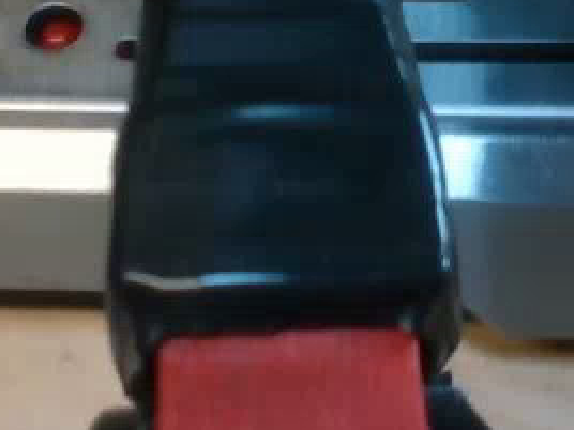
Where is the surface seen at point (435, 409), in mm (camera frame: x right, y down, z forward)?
(11, 14, 95)

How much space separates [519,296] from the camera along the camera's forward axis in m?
0.237

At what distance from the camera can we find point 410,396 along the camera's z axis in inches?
3.56

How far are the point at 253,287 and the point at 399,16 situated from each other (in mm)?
29

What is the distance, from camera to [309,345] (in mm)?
92

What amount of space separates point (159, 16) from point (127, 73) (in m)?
0.130

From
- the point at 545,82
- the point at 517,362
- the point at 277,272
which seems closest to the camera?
the point at 277,272

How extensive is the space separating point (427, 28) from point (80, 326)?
0.312ft

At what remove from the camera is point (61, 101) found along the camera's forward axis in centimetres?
23.1

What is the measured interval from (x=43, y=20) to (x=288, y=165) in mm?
158

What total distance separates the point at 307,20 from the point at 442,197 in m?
0.019

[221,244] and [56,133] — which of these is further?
[56,133]

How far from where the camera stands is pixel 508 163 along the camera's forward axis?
22.2cm

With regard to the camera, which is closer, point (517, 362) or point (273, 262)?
point (273, 262)

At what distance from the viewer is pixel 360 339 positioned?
9.2 cm

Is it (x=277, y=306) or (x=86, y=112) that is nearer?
(x=277, y=306)

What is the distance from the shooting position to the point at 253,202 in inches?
3.69

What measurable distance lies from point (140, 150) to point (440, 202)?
2.2 centimetres

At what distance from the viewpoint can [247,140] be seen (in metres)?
0.097

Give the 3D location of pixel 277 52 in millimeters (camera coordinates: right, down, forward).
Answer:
(-1, -13, 101)

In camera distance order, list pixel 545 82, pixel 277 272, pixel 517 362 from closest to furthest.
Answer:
1. pixel 277 272
2. pixel 545 82
3. pixel 517 362

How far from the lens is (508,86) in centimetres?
22.8

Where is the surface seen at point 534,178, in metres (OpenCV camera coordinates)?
(0.042, -0.006, 0.221)
